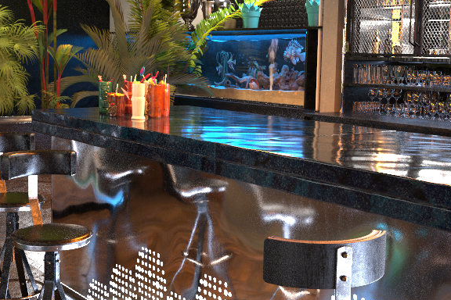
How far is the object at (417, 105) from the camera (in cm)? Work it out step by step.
Edges: (415, 92), (417, 116)
True size ≈ 21.2 cm
Apparent size = √((417 - 415)² + (116 - 92)²) = 24 px
Focal length ≈ 690 px
Distance = focal length · true size / apparent size = 690 · 21.2 / 24 = 609.5 cm
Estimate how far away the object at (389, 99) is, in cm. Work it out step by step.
Edges: (389, 89), (388, 114)
True size ≈ 22.5 cm
Apparent size = √((389 - 388)² + (114 - 89)²) = 25 px
Distance = focal length · true size / apparent size = 690 · 22.5 / 25 = 621.0 cm
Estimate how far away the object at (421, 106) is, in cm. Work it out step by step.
Edges: (422, 91), (421, 117)
True size ≈ 22.4 cm
Apparent size = √((422 - 421)² + (117 - 91)²) = 26 px
Distance = focal length · true size / apparent size = 690 · 22.4 / 26 = 594.5 cm
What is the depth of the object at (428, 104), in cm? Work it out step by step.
Edges: (428, 91), (426, 116)
True size ≈ 21.7 cm
Apparent size = √((428 - 426)² + (116 - 91)²) = 25 px
Distance = focal length · true size / apparent size = 690 · 21.7 / 25 = 598.9 cm
